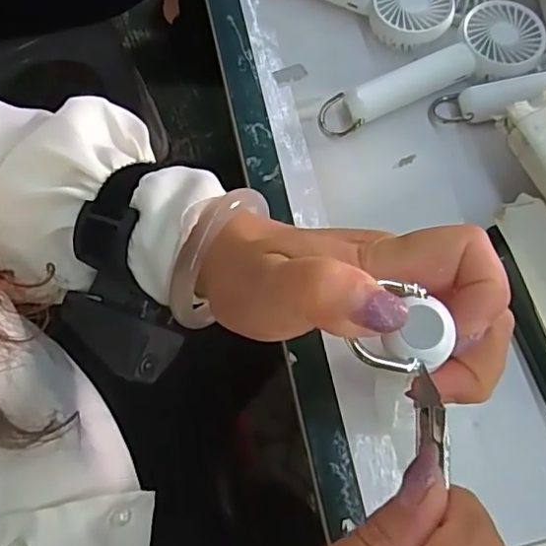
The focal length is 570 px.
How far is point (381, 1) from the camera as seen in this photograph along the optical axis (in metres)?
0.38

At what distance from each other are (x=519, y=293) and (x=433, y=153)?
0.11 m

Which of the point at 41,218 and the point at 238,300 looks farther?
the point at 41,218

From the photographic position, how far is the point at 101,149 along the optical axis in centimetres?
29.1

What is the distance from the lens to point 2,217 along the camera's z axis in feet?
0.93

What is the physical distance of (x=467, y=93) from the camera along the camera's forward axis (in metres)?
0.37

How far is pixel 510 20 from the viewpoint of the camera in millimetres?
375

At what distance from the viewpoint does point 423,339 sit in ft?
0.62

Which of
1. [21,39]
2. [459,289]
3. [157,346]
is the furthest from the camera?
[21,39]

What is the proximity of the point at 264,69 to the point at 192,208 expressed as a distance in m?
0.19

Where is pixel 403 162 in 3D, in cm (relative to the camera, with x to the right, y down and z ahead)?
(8.7, -7.6, 37.4)

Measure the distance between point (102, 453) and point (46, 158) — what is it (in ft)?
0.49

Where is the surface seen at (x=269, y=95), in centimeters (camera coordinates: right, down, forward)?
(-0.3, -12.7, 38.7)

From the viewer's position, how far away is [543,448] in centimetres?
32.5

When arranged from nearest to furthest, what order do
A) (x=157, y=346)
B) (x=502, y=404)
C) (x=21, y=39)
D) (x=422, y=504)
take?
(x=422, y=504)
(x=157, y=346)
(x=502, y=404)
(x=21, y=39)

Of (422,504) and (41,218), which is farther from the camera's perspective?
(41,218)

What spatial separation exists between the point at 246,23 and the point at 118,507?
1.052ft

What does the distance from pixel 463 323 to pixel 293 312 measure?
0.06 metres

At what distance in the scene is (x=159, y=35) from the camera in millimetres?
1269

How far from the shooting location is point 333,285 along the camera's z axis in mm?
182

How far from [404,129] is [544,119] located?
8.9cm

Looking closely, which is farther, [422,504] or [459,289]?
[459,289]

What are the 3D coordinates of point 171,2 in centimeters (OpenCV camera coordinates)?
(-22.4, -60.0, 119.0)
